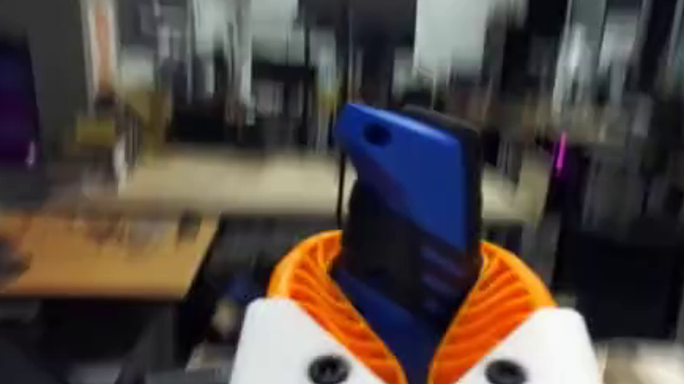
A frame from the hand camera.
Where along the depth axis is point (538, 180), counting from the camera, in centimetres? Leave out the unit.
419.9
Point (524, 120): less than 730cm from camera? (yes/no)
yes
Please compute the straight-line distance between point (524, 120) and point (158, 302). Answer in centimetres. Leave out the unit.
375.5
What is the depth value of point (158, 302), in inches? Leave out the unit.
62.1
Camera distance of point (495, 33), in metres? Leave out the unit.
4.576
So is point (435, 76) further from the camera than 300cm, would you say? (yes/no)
yes
